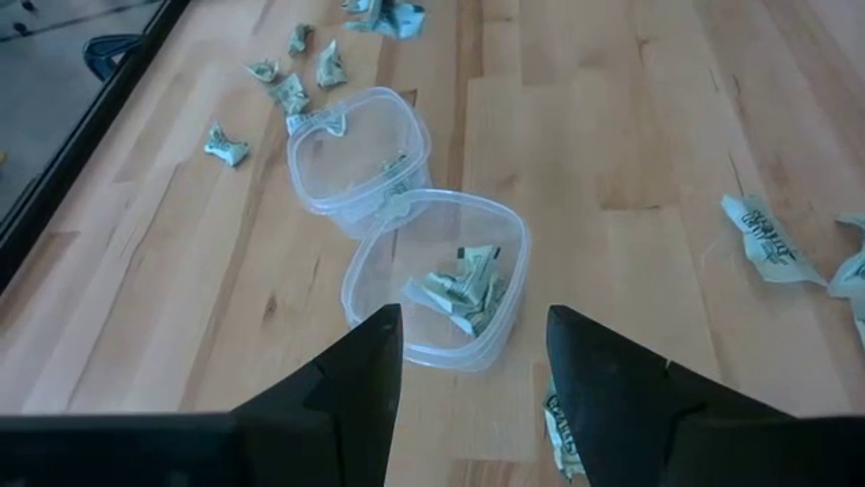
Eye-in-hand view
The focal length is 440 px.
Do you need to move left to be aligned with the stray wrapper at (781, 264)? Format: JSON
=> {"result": false}
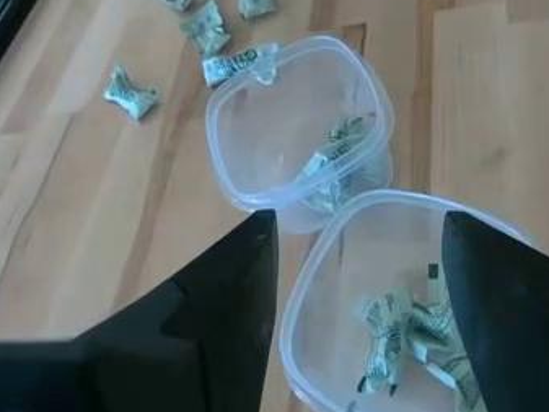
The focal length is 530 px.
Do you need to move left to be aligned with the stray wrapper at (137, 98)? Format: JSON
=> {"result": true}
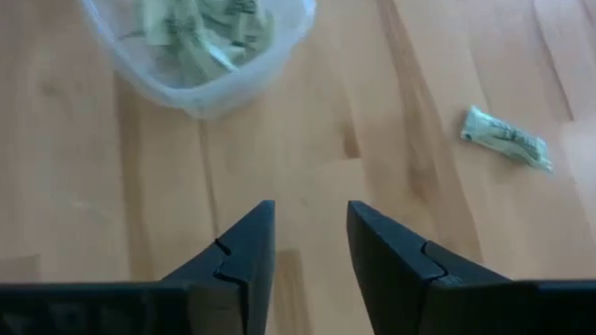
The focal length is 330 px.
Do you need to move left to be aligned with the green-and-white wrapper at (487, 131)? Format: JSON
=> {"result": false}
